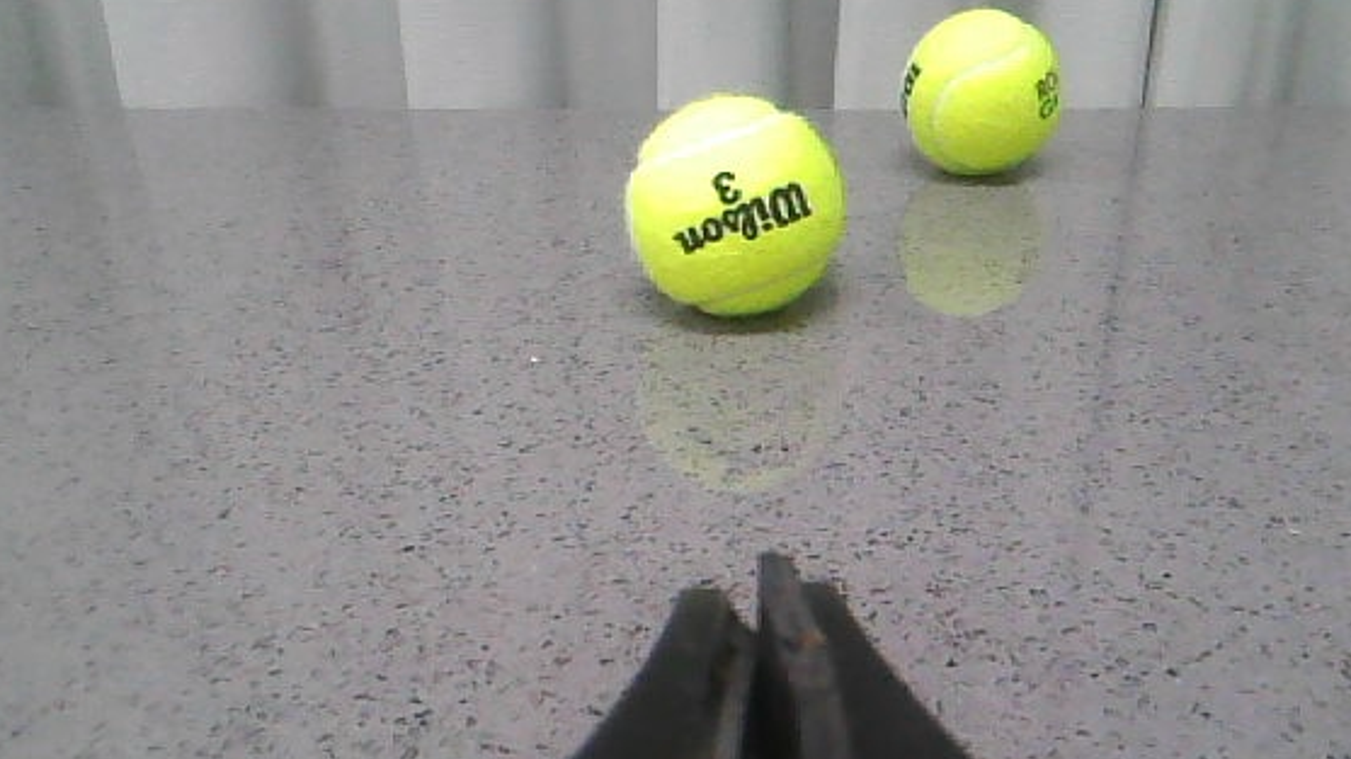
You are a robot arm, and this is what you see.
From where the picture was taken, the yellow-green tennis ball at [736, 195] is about 36.3 centimeters away.
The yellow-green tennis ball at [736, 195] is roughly 6.9 centimeters across.
